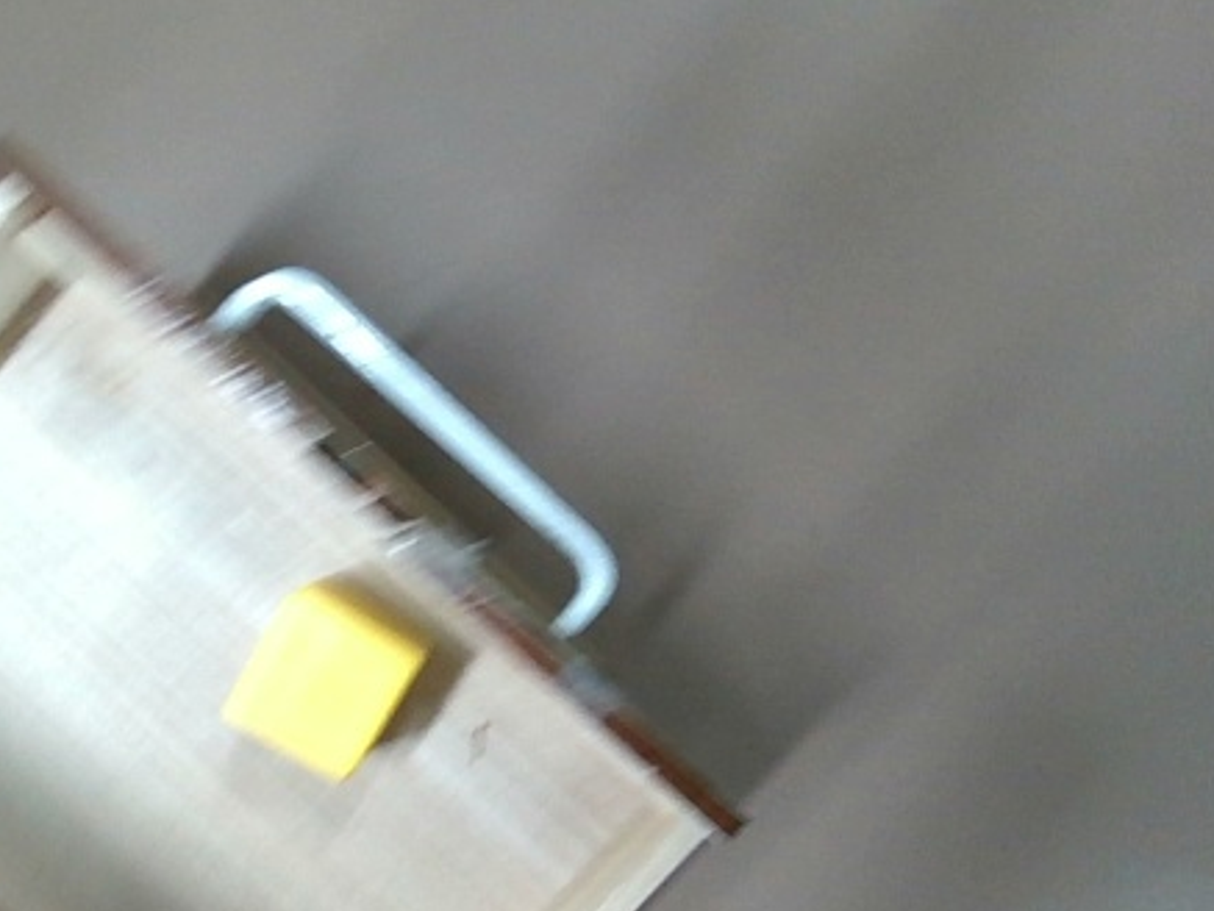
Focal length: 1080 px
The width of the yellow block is 0.05 m.
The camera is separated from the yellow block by 0.38 m.
